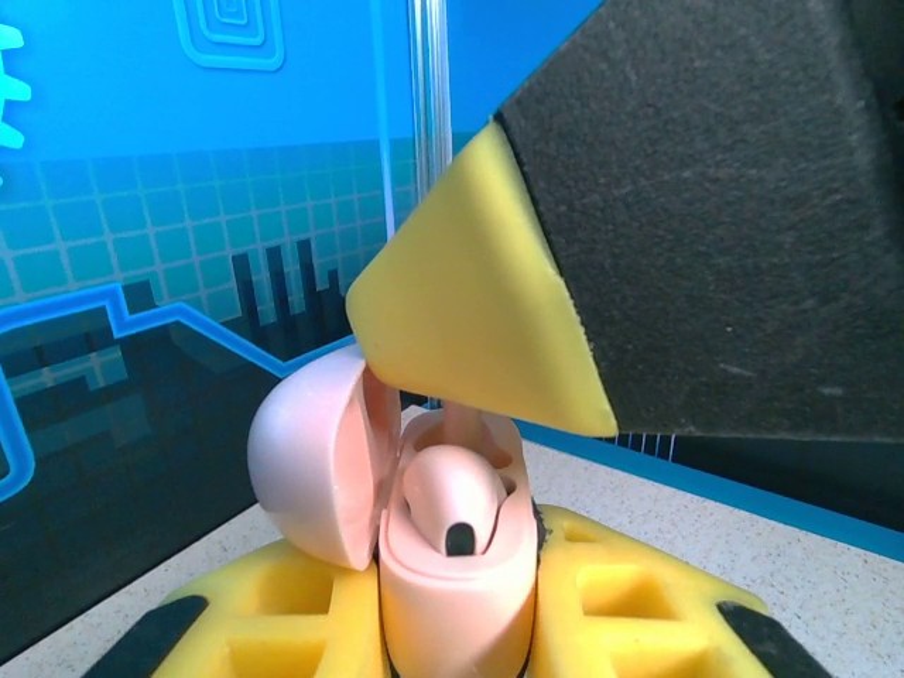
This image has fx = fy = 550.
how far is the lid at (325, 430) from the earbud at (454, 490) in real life From the earbud at (454, 490) to the lid at (325, 430) it is 1.7 cm.
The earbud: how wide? The estimated width of the earbud is 1.2 cm.
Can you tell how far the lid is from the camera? The camera is separated from the lid by 6.3 cm.
